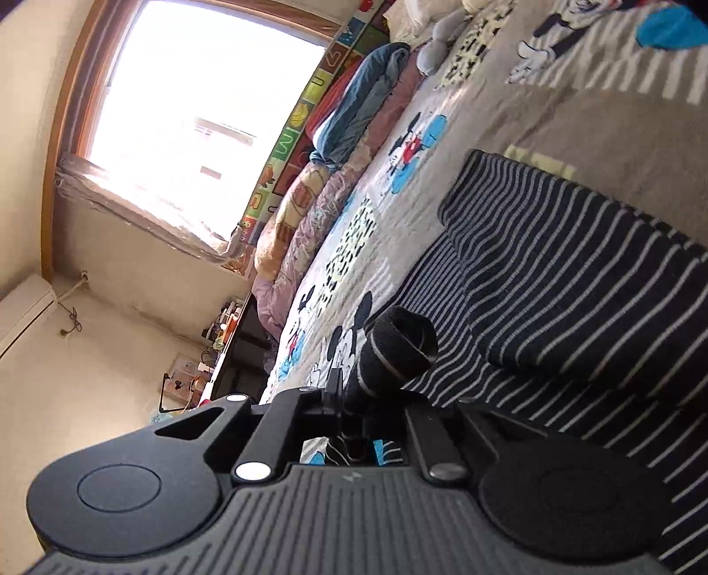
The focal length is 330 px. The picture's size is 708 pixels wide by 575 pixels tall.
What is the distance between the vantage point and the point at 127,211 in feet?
5.156

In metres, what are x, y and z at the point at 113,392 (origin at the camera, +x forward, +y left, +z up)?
(1.594, 1.461, -0.582)

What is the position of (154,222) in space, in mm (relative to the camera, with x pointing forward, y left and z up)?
(1602, 1105, 434)

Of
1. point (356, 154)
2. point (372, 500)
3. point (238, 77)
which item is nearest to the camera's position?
point (372, 500)

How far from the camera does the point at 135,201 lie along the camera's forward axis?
5.108 feet

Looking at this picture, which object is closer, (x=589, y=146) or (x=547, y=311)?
(x=547, y=311)

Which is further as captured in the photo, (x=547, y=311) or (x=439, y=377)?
(x=439, y=377)

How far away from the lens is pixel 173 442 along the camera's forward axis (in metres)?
0.060

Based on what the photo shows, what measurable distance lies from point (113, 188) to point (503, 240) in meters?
2.103

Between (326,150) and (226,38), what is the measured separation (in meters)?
1.091

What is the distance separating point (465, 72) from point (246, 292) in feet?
6.033

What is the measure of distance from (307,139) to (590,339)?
1679mm

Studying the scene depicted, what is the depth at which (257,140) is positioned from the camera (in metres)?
1.627

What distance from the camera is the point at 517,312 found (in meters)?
0.167

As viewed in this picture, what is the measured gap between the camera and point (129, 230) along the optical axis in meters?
1.805

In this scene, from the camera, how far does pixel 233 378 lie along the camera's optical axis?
2180 millimetres

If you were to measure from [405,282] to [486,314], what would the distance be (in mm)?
173

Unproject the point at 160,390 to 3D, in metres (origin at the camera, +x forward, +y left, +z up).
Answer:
(1.802, 1.209, -0.587)

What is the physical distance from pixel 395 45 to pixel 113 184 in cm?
172.6

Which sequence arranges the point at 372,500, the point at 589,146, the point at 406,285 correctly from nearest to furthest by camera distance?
the point at 372,500
the point at 589,146
the point at 406,285

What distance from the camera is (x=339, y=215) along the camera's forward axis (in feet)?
3.964

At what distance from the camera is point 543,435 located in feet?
0.200

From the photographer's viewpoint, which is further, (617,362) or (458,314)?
(458,314)
